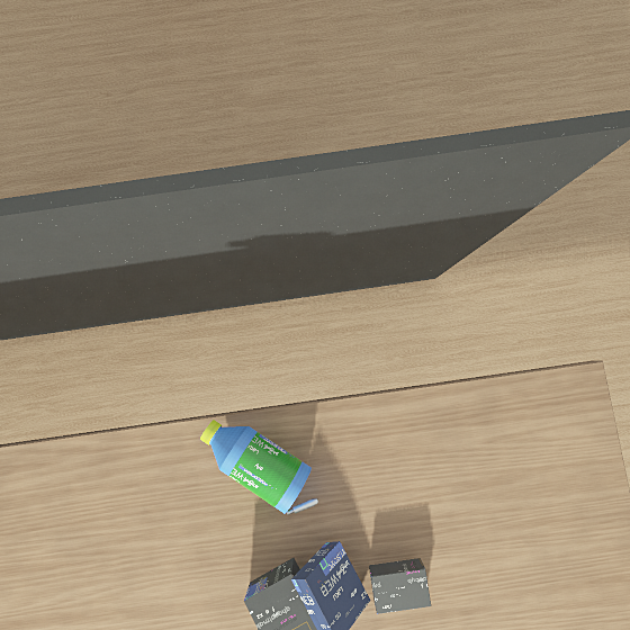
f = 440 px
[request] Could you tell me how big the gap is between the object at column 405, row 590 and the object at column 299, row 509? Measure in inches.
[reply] 4
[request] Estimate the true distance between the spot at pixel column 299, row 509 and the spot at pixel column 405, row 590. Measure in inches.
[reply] 7
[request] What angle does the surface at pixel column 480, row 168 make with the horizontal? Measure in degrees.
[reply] 90
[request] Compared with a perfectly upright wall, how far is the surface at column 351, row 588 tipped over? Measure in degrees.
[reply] 45
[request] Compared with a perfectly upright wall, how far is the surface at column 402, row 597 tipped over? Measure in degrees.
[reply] 90
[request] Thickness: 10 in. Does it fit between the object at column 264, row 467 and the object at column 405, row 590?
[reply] Nope.
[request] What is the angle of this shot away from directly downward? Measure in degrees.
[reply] 6
